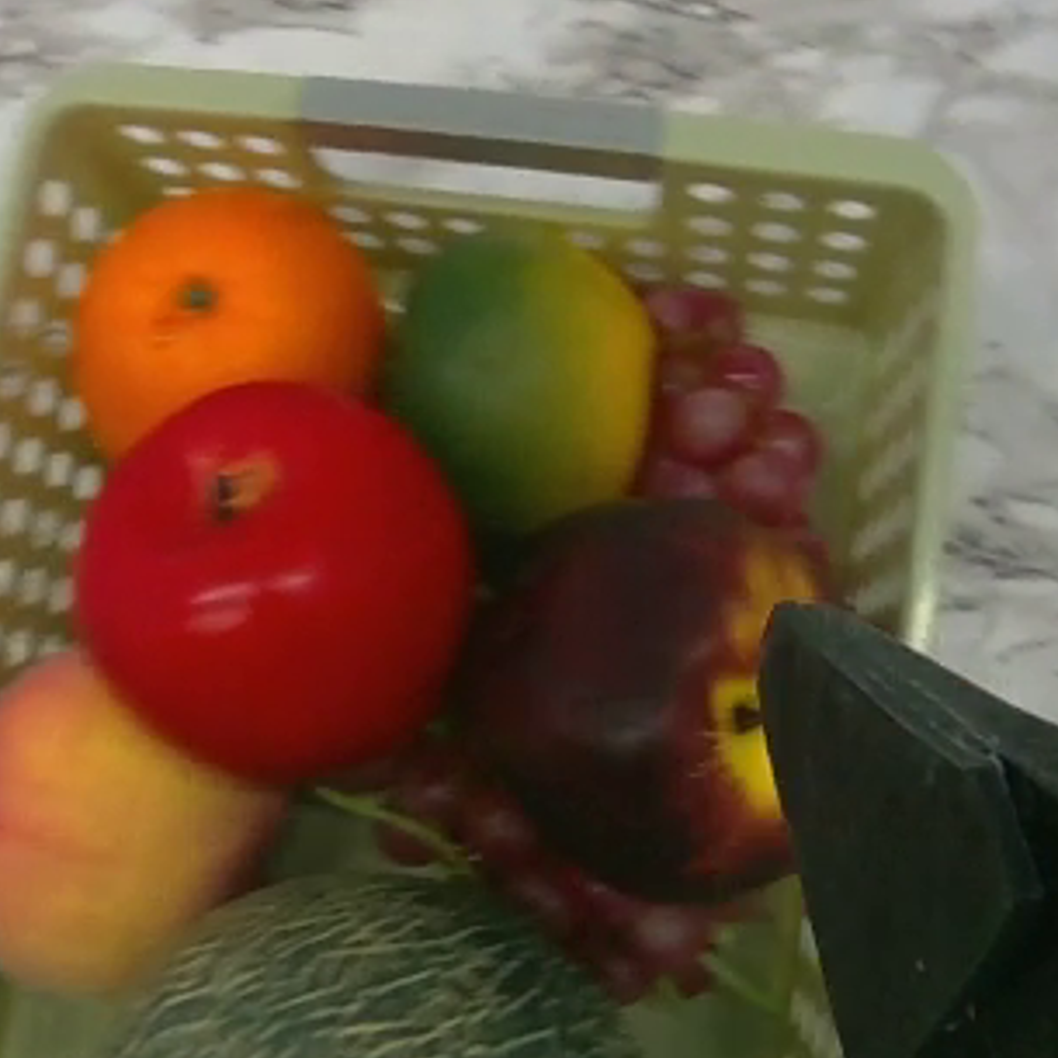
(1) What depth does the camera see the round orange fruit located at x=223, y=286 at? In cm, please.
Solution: Relative to the camera, the round orange fruit located at x=223, y=286 sits at a depth of 30.1 cm.
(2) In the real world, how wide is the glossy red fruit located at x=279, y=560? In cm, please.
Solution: For the glossy red fruit located at x=279, y=560, the width is 7.7 cm.
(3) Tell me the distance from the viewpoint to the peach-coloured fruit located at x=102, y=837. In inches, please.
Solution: The peach-coloured fruit located at x=102, y=837 appears at a camera distance of 11.1 in.
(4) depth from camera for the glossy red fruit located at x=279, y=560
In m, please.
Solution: Relative to the camera, the glossy red fruit located at x=279, y=560 sits at a depth of 0.246 m.
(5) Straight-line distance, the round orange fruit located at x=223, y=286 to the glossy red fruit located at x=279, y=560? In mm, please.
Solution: The Euclidean distance from the round orange fruit located at x=223, y=286 to the glossy red fruit located at x=279, y=560 measures 81 mm.
